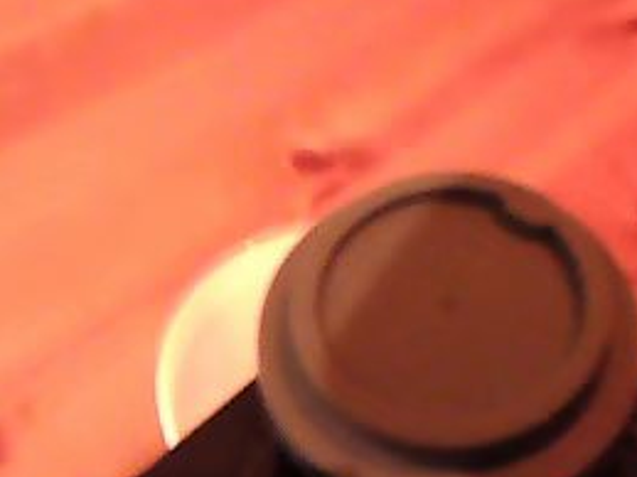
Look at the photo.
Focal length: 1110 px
Operator: What is the Euclidean distance between the point at column 485, row 392 and the dark capsule at column 453, row 330 (centimeters)?
Robot: 0.6 cm.
Operator: What is the Euclidean distance between the point at column 195, row 232 and the point at column 613, row 33?
A. 13.6 cm B. 20.0 cm
Robot: B
Operator: What is the Euclidean distance between the point at column 40, row 227 and the point at column 25, row 475?
A. 17.4 cm B. 9.1 cm
Robot: B
Operator: What is the Euclidean distance between the point at column 483, row 416 and the point at column 97, row 382?
A. 27.8 cm B. 12.8 cm C. 5.9 cm
Robot: A
Operator: Has the dark capsule at column 453, row 330 got more than 5 cm of space between it and the camera?
A. No B. Yes
Robot: B
Operator: Please report the distance between the lens and the point at column 40, row 227.
A. 18.5 cm B. 8.8 cm C. 38.9 cm
Robot: C
